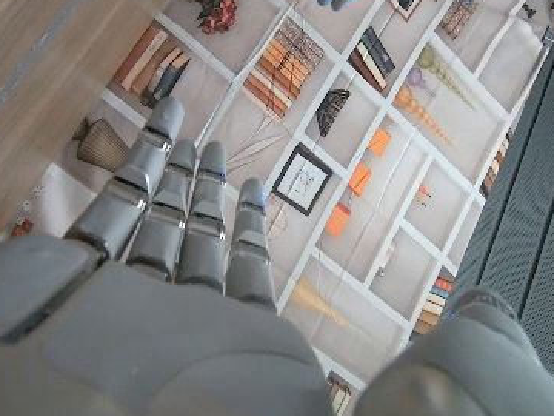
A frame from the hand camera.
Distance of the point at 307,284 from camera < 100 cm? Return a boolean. True
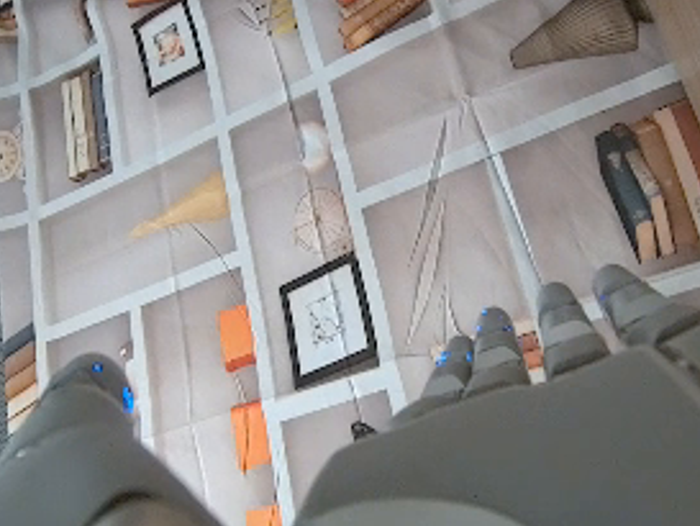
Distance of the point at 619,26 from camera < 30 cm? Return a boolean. False
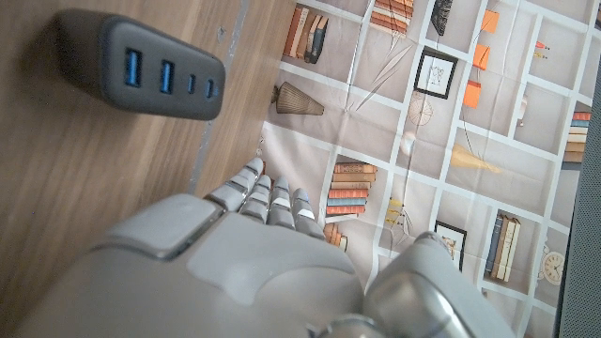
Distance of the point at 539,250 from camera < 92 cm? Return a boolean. True
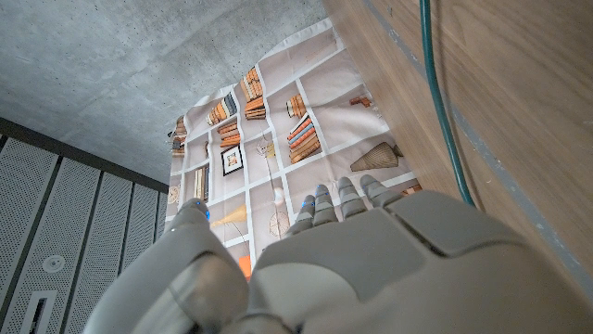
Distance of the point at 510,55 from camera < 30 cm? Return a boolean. True
